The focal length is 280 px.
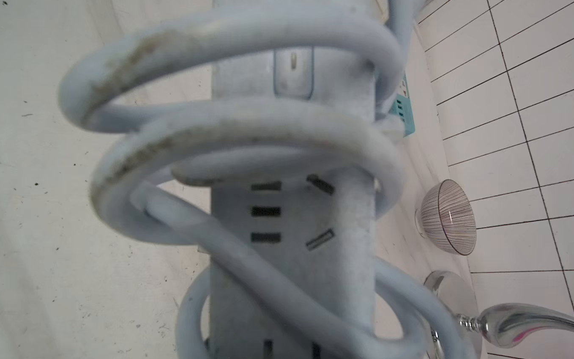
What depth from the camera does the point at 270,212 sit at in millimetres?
75

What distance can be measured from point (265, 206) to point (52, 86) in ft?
0.826

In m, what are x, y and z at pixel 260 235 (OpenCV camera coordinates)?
(-0.007, 0.014, 0.075)

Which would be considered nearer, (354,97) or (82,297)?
(354,97)

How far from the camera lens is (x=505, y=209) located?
0.514m

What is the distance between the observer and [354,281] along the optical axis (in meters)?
0.073

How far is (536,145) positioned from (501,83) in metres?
0.130

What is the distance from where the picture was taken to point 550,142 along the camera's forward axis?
0.475 m

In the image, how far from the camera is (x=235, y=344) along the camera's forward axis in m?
0.074

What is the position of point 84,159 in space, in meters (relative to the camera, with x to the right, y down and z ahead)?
(-0.162, -0.014, 0.231)

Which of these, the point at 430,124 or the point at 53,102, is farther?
the point at 430,124

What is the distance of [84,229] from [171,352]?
11.5cm

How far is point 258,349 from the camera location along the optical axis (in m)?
0.073

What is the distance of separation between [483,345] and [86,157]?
2.148 ft

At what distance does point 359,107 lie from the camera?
7.4 cm

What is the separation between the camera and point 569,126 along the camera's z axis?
0.459 metres

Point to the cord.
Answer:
(247, 138)

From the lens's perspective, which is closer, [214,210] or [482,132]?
[214,210]
